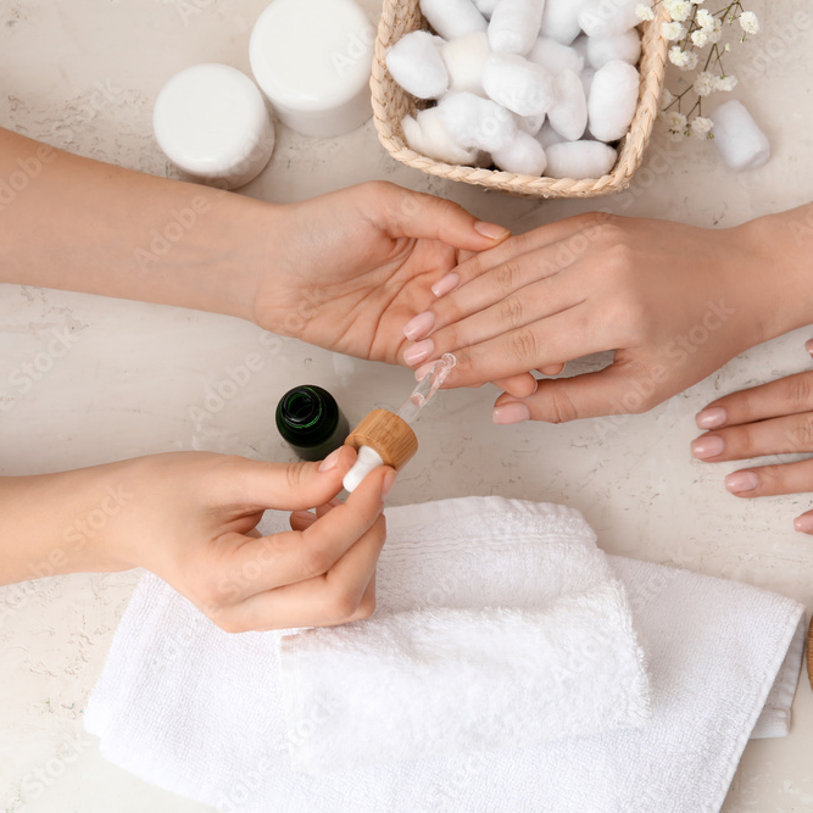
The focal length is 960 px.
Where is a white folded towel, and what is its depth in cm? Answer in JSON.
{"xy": [469, 642], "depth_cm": 49.9}
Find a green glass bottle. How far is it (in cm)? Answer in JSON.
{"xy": [311, 422], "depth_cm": 51.8}
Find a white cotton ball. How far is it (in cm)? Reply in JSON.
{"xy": [613, 100], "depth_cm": 50.3}
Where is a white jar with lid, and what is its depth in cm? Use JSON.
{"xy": [213, 126], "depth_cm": 56.2}
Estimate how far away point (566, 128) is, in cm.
51.4
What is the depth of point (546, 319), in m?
0.529
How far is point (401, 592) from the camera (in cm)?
52.6
